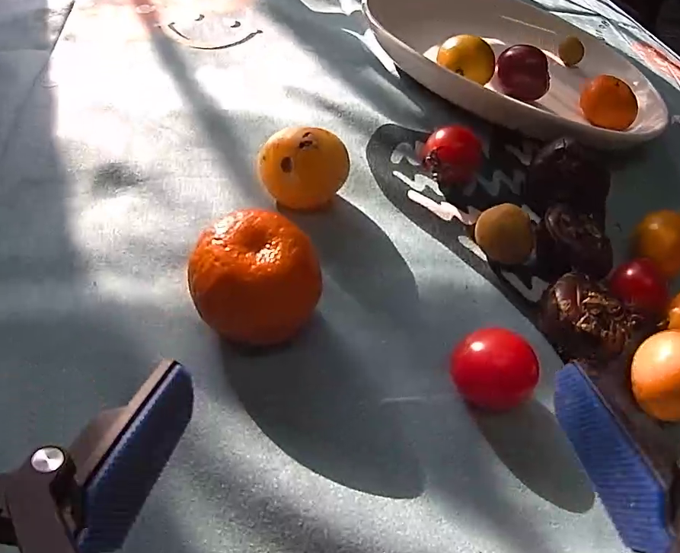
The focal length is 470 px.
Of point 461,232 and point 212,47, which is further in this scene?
point 212,47

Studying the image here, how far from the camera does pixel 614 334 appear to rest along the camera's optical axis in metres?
0.164

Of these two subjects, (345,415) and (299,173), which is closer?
(345,415)

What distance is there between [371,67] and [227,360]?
0.225 metres

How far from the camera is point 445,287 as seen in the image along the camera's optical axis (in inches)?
7.64

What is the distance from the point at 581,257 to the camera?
0.190 m

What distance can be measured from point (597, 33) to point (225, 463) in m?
0.584

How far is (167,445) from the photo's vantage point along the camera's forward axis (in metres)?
0.101

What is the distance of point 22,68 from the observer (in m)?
0.243

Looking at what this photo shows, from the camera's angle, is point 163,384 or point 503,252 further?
point 503,252

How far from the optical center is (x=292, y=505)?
0.130 meters

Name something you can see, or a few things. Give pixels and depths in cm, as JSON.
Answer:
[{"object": "blue tablecloth", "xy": [14, 222], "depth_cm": 17.8}, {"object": "white oval plate", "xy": [409, 1], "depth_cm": 35.5}, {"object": "red tomato", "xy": [495, 368], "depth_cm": 14.7}, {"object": "large mandarin", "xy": [255, 276], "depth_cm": 14.3}]

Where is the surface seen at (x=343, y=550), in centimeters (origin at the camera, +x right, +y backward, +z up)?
(0.0, -12.2, -8.2)

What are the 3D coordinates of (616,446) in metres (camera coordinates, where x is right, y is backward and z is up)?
(0.056, -0.080, -0.036)

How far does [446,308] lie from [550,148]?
10.1 centimetres

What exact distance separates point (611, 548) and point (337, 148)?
0.196 meters

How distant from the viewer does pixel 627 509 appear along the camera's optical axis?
71 millimetres

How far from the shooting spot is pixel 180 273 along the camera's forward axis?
0.178 metres
